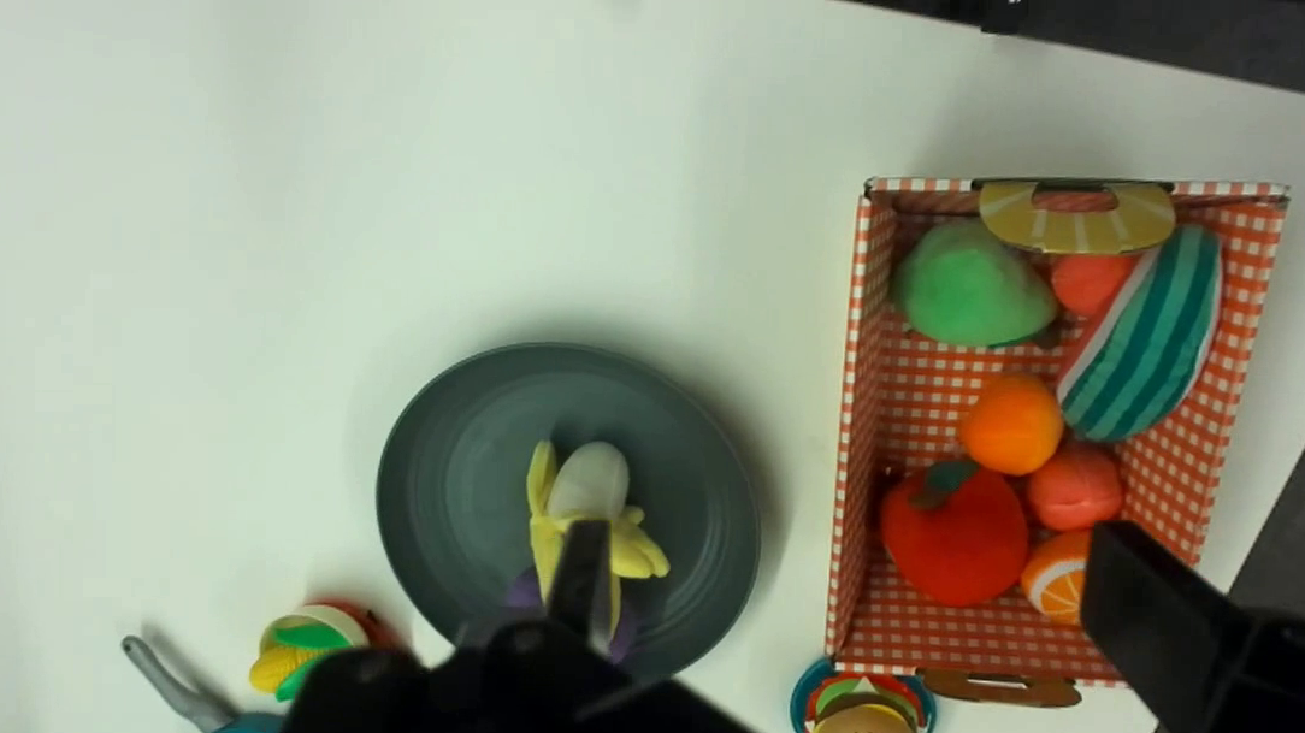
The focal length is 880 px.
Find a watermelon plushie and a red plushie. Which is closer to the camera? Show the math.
Watermelon plushie: at (1147, 343), depth ≈ 41.0 cm
Red plushie: at (956, 536), depth ≈ 48.5 cm
Comparison: 41.0 < 48.5
Answer: watermelon plushie
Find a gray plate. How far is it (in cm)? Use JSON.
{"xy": [455, 447], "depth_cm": 59.2}
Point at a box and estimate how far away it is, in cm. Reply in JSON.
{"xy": [856, 409], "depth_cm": 45.4}
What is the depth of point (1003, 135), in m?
0.476
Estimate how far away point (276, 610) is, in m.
0.679
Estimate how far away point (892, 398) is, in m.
0.538
